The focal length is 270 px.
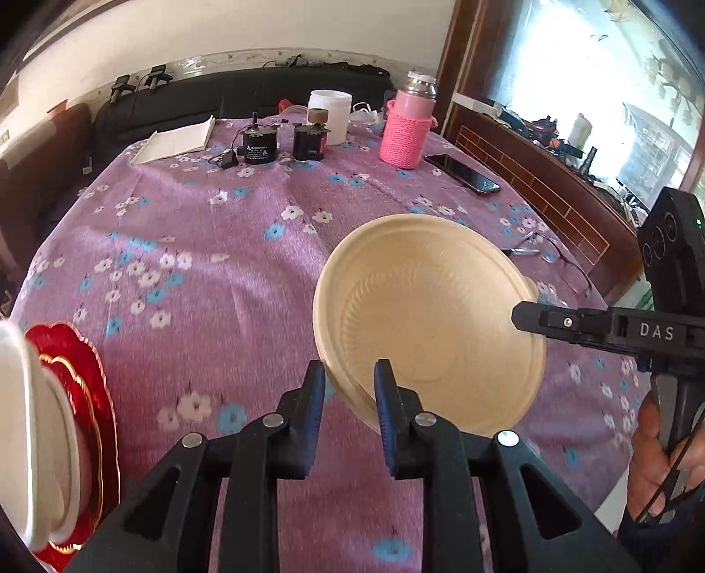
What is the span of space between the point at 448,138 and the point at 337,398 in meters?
1.625

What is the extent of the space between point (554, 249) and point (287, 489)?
1.621ft

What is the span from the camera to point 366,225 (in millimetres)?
159

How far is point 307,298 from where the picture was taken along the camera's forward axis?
23.5cm

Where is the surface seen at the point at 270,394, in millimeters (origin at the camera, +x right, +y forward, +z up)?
(-57, 177, -69)

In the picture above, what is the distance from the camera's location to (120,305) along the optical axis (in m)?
0.192

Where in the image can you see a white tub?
[331, 115]

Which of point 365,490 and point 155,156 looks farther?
point 155,156

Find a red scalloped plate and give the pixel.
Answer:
(88, 397)

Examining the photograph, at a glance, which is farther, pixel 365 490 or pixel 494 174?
pixel 494 174

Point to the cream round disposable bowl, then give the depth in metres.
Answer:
(434, 318), 0.176 metres

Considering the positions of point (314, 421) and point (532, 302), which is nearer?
point (314, 421)

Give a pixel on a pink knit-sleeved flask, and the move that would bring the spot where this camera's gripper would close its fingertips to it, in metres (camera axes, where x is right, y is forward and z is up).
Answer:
[408,128], offset (0.098, 0.261, 0.322)

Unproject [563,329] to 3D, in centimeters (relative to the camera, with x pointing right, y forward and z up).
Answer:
(12.4, 12.1, -1.9)

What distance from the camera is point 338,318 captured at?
14.4cm

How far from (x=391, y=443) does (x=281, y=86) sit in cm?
157.3

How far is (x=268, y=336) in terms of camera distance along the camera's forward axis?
205 mm

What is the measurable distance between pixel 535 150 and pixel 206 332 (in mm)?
1207

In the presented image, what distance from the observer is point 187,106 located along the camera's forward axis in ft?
3.097

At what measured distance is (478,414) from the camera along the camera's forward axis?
0.451 ft

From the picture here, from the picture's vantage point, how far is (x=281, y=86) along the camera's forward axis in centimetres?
107.4

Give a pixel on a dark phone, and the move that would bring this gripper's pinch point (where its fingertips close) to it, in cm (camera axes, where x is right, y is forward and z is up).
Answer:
(463, 173), offset (22.8, 34.5, 28.5)

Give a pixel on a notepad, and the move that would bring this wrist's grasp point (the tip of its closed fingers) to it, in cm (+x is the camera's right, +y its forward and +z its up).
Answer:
(176, 141), offset (-38.7, 30.6, 38.0)
